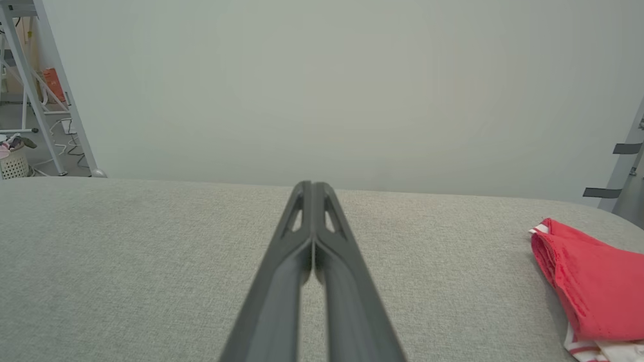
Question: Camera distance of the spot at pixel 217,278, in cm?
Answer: 30.7

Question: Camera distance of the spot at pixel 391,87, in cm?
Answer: 59.2

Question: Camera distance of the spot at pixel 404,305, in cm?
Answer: 28.4

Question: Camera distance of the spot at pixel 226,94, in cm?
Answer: 65.3

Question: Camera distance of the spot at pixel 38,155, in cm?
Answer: 155.7

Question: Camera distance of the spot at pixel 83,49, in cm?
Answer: 65.8

